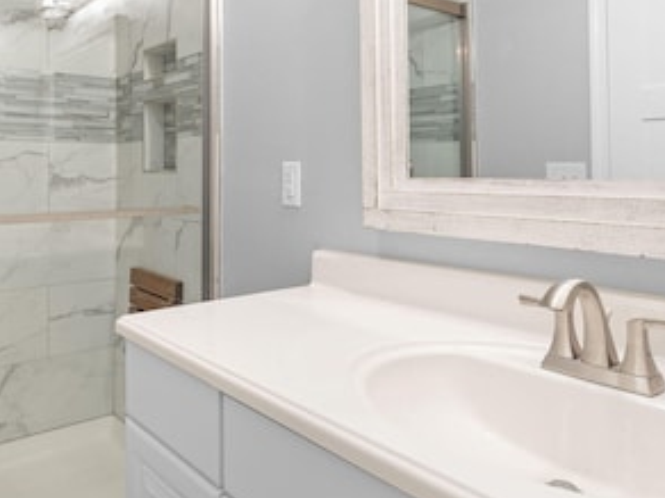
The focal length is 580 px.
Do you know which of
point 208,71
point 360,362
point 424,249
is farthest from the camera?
point 208,71

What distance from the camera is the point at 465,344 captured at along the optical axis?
0.95 meters

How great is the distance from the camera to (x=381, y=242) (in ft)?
4.17

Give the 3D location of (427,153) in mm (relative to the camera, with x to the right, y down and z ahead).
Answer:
(183, -196, 1160)

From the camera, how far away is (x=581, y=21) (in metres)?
0.92

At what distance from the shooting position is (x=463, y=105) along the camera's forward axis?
1.09 metres

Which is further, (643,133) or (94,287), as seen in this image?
(94,287)

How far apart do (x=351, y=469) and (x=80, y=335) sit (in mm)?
1559

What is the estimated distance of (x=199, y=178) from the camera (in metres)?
1.76

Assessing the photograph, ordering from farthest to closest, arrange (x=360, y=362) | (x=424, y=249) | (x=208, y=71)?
1. (x=208, y=71)
2. (x=424, y=249)
3. (x=360, y=362)

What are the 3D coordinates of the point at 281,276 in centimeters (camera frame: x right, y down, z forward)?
(-14, 6, 155)

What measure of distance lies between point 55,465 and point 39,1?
1.41 meters

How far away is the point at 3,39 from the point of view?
150 cm

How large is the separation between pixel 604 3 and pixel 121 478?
67.0 inches

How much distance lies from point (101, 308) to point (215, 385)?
4.30 feet

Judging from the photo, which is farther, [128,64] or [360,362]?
[128,64]

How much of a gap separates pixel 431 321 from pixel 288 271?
542 millimetres

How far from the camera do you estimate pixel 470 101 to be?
3.54 feet

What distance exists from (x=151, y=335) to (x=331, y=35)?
800mm

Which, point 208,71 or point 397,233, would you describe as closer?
point 397,233

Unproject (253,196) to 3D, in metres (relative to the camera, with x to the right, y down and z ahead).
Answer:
(-0.23, -0.15, 1.63)

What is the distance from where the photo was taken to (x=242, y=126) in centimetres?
164

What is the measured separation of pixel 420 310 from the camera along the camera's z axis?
3.75 feet
